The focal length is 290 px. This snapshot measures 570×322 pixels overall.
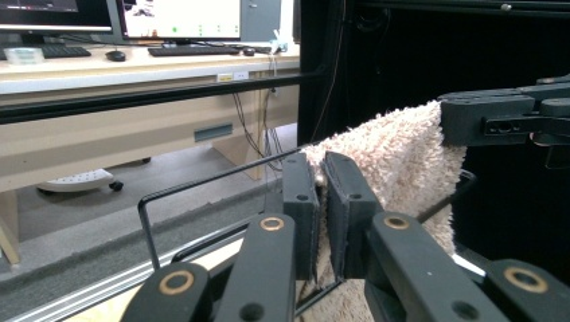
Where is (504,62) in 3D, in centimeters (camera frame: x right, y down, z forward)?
(73.5, -33.2, 96.9)

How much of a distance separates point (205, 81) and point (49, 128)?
0.61 m

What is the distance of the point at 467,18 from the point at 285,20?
438.3 centimetres

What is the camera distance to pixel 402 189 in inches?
6.69

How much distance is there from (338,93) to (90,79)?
1.02 meters

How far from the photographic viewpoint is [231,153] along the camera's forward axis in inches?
77.35

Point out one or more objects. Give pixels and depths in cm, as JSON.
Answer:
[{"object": "wooden desk", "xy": [133, 129], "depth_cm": 124.9}]

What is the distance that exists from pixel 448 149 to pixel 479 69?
1109mm

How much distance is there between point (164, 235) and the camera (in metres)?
1.35

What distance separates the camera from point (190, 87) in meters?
0.99

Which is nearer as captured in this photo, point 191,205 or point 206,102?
point 206,102

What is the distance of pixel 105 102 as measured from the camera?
829 millimetres

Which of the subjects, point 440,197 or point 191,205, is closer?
point 440,197

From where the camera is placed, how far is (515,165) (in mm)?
1030

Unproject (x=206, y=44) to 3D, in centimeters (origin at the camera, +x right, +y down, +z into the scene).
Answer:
(-43.9, -64.7, 161.3)

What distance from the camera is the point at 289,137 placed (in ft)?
6.58

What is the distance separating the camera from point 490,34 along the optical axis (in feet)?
3.21

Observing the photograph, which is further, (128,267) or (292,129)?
(292,129)
